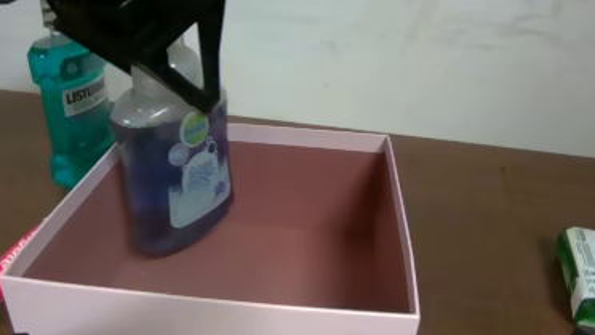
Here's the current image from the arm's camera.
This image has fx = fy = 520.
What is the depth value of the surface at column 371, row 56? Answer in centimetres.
Looks like 58.9 centimetres.
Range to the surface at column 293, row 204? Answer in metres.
0.424 metres, roughly.
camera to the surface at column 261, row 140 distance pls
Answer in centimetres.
I'd estimate 39.7 centimetres.
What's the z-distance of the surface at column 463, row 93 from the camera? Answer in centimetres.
Roughly 58.9 centimetres.
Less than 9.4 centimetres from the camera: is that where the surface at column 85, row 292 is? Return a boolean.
false
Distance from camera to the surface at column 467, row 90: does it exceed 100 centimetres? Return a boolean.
false
